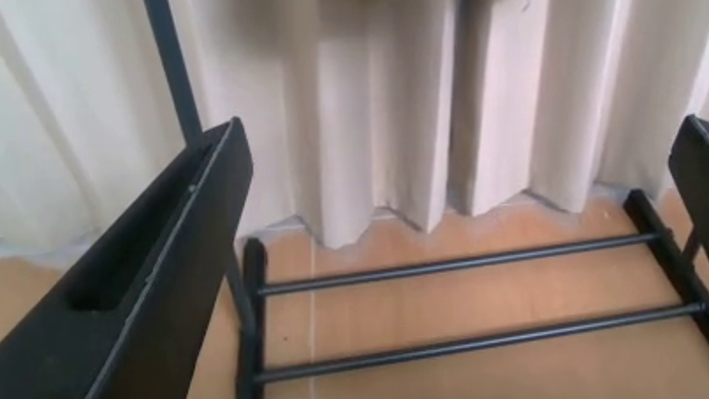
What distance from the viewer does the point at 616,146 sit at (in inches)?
43.32

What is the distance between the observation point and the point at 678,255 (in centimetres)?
100.4

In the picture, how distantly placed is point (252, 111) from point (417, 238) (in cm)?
40.3

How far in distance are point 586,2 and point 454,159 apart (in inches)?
14.08

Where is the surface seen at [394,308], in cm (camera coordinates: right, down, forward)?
(7.2, 19.0, 103.1)

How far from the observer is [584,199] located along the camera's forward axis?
1.10 m

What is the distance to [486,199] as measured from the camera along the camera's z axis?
1.10 m

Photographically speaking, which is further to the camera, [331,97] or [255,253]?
[255,253]

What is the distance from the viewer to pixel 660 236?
3.447ft

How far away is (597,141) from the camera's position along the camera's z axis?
1.00 metres

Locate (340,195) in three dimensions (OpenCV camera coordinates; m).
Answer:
(-0.023, -0.008, 1.043)

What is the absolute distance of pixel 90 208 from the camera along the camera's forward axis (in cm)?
112.5

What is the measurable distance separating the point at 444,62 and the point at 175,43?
0.40 metres

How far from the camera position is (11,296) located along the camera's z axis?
117.3 centimetres

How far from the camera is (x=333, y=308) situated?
3.431 ft

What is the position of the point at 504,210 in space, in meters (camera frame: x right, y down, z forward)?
(0.308, 0.022, 1.176)

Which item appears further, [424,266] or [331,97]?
[424,266]

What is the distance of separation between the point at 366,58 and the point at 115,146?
444mm

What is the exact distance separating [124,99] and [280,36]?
27.7 centimetres

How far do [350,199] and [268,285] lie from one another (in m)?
0.21
